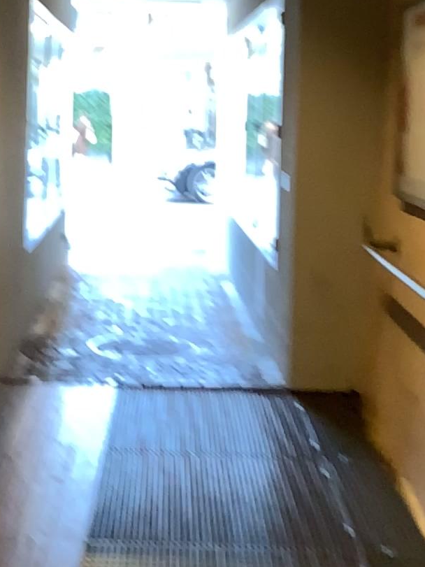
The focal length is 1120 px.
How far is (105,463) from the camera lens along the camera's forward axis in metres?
4.71

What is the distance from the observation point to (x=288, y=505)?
173 inches

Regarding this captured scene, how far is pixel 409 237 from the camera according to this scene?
4.93 metres

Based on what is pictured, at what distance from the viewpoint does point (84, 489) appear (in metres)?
4.42

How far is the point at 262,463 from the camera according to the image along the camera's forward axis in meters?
4.86

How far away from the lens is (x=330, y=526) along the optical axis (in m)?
4.23
